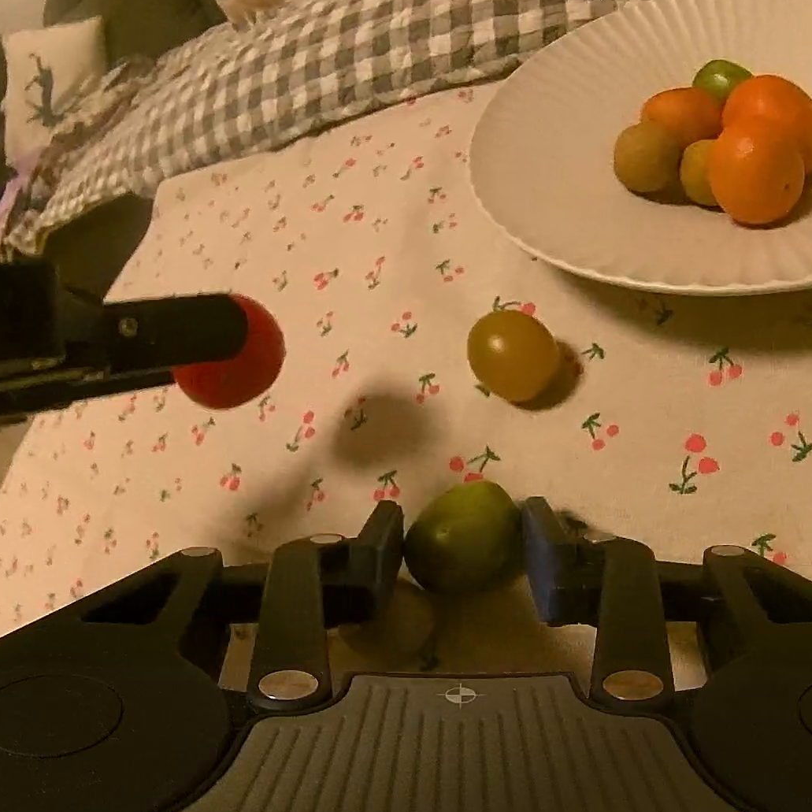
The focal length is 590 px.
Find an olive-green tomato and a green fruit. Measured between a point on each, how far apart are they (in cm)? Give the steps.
Olive-green tomato: at (513, 354), depth ≈ 18.5 cm
Green fruit: at (462, 545), depth ≈ 13.0 cm
Difference across the image ≈ 4.8 cm
Depth difference = 18.5 − 13.0 = 5.5 cm
Total distance = √(difference across the image² + depth difference²) = √(4.8² + 5.5²) = 7.3 cm
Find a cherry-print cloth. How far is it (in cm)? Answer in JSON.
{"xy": [776, 394], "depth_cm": 15.7}
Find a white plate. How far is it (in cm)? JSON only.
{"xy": [731, 257], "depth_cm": 16.3}
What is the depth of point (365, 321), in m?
0.253
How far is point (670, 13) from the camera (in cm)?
24.5
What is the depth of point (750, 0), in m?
0.224
